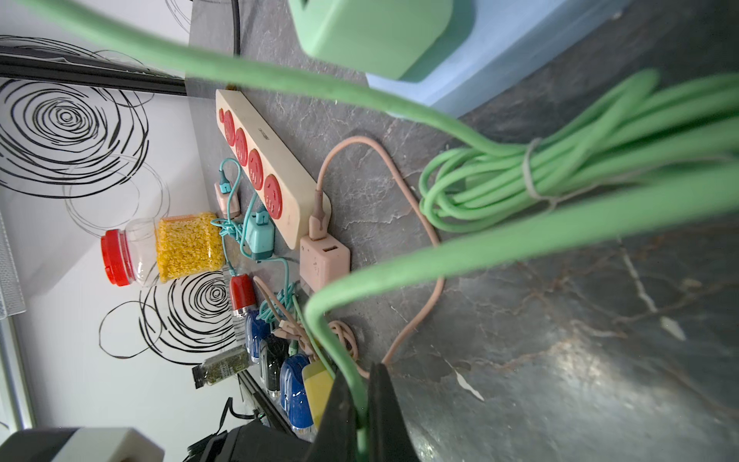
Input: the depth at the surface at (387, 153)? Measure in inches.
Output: Its depth is about 6.0 in.
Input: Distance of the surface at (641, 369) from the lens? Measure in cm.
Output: About 8.2 cm.
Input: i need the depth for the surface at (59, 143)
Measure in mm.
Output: It's roughly 585 mm from the lens.
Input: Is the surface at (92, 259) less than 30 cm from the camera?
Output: no
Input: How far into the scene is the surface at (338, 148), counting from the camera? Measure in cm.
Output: It's 17.0 cm away.
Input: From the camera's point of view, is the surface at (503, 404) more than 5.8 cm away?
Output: yes
